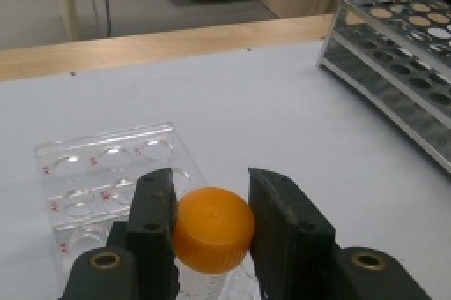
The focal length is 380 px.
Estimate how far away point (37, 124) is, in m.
0.324
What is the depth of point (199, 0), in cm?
216.3
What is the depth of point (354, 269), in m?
0.069
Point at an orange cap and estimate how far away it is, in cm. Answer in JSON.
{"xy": [215, 221], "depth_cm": 9.5}
